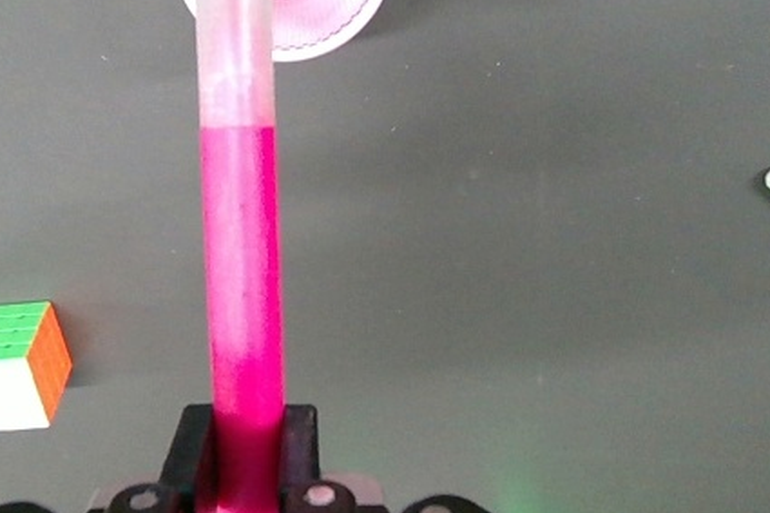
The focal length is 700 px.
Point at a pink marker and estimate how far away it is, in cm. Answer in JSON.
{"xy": [236, 2], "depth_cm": 13.7}
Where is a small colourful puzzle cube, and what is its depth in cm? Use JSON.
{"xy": [2, 367], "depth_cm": 43.3}
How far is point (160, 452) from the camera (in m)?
0.554
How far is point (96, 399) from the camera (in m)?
0.525
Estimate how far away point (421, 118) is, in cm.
42.1
